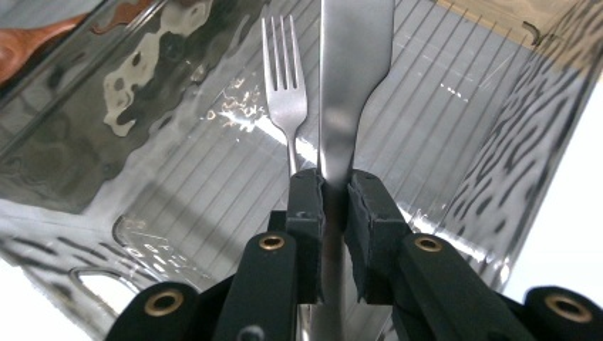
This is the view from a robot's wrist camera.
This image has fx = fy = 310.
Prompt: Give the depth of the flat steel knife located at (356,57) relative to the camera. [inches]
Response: 3.4 inches

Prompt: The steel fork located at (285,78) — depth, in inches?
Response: 7.5 inches

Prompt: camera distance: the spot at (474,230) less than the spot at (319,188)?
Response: no

